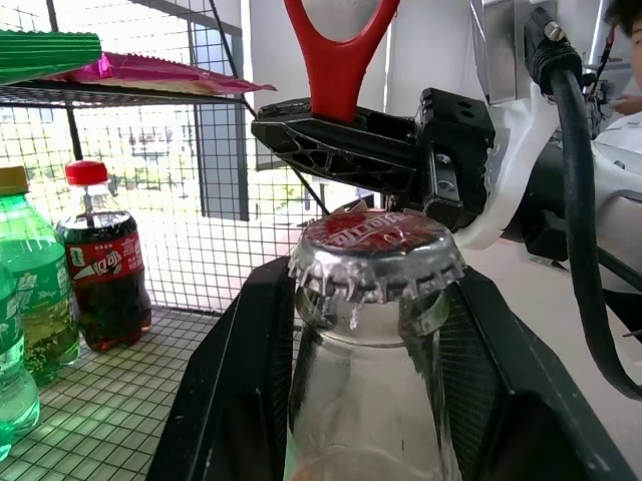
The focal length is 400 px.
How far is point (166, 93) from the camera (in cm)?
23.0
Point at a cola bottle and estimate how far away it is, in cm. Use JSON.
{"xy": [99, 272], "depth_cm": 30.9}
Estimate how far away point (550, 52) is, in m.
0.111
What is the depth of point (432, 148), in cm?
14.5
